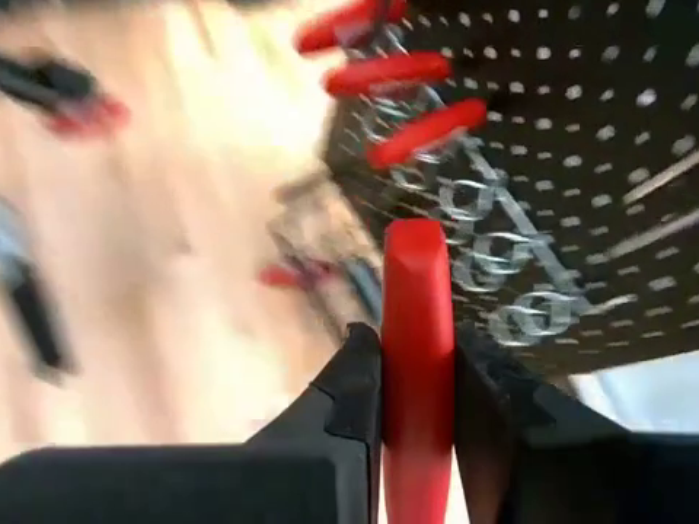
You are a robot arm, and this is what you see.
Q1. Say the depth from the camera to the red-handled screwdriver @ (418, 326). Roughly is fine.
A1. ~9cm.

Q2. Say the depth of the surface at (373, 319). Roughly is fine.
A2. ~47cm.

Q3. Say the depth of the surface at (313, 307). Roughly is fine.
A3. ~49cm.

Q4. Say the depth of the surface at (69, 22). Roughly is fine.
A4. ~55cm.

